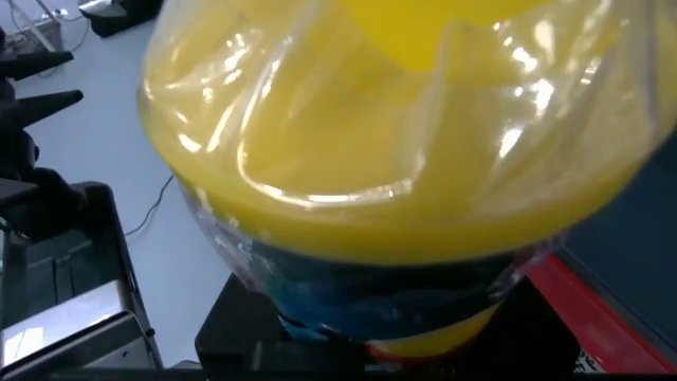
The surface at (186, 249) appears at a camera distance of 137 centimeters.
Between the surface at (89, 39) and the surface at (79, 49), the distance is 8 centimeters.
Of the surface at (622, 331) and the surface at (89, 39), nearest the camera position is the surface at (622, 331).
